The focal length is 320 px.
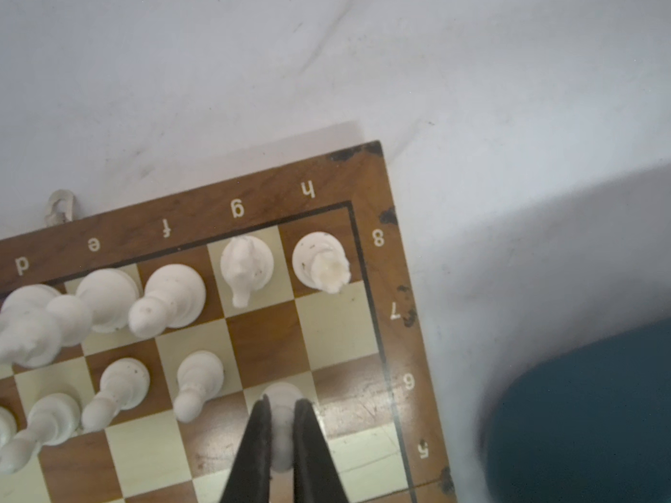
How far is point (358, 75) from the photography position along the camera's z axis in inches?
5.03

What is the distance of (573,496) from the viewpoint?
0.334ft

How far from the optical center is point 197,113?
0.383 ft

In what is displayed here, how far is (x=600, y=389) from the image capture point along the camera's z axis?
0.12 metres

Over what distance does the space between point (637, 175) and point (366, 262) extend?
0.12 m

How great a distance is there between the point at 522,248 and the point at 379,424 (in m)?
0.09

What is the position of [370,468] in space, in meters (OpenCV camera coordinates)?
(0.012, 0.075, 0.127)

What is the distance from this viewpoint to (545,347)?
15.4cm

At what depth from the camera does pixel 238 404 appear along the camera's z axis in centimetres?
11.5

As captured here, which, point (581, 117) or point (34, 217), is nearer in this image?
point (34, 217)

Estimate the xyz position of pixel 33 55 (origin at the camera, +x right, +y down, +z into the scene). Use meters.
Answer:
(-0.114, -0.069, 0.102)

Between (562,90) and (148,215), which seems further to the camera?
(562,90)

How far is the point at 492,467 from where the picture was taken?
14.0cm

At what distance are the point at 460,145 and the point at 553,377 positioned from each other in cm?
8.9

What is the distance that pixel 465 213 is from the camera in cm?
14.2

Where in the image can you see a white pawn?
(281, 391)

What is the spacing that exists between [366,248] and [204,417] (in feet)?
0.27
